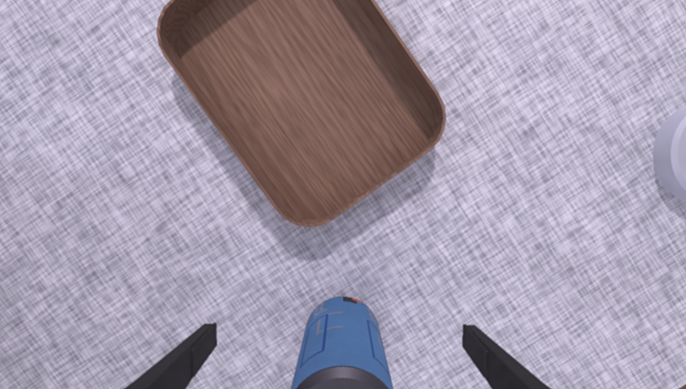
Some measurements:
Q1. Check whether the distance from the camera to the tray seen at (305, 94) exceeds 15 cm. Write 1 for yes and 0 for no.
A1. 1

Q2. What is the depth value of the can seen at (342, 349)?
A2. Close to 21.7 cm.

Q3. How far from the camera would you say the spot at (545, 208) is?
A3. It's roughly 31.1 cm from the lens.

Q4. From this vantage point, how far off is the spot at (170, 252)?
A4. Roughly 31.3 cm.

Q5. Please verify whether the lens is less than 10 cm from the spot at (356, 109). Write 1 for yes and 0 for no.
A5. 0

